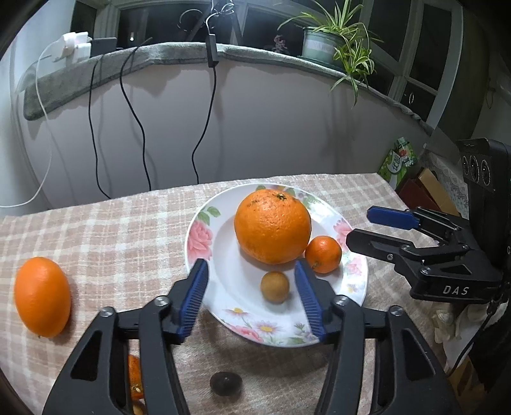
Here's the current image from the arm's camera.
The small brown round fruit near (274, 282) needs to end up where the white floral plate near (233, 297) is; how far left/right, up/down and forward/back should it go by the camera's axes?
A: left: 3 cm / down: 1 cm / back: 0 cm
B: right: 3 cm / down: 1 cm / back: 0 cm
A: left: 3 cm / down: 1 cm / back: 0 cm
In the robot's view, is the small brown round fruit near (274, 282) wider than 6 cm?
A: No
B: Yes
A: No
